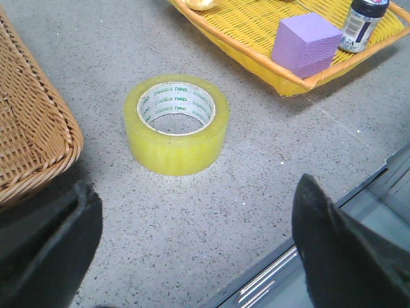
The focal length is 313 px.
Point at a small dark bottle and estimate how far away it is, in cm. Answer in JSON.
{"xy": [363, 24], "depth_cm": 45.5}
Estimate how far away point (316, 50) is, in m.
0.404
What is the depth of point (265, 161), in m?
0.352
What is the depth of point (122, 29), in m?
0.502
